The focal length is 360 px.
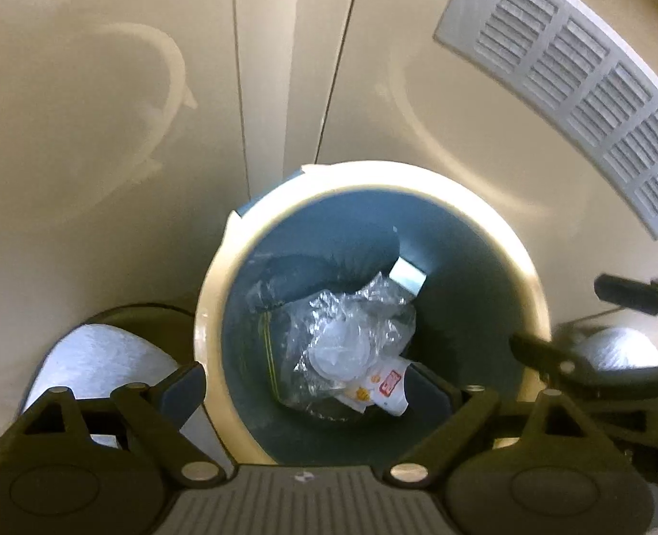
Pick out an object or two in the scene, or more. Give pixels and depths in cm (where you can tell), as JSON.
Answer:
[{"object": "red label", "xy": [384, 386], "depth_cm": 41.2}, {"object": "crumpled clear plastic bag", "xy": [348, 340]}]

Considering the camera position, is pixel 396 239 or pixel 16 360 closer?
pixel 16 360

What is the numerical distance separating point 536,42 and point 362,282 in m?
0.324

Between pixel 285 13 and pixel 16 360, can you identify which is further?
pixel 285 13

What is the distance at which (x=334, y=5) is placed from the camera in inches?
8.31

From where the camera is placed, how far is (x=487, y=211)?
289 mm

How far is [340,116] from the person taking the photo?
321 millimetres

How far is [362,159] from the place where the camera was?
0.360 metres

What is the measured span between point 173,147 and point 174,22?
0.310 ft

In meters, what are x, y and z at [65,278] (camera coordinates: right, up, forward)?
(-0.167, -0.006, 0.182)

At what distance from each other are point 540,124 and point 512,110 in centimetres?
2.2

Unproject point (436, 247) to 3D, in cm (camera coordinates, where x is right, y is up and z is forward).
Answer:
(11.2, 2.1, 35.9)

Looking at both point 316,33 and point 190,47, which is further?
point 316,33

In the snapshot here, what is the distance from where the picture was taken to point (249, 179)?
1.232 feet

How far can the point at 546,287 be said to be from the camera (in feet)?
1.123

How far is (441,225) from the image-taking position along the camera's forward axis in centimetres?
32.5

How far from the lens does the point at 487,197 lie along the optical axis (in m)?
0.300

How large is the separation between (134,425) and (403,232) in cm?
32.2
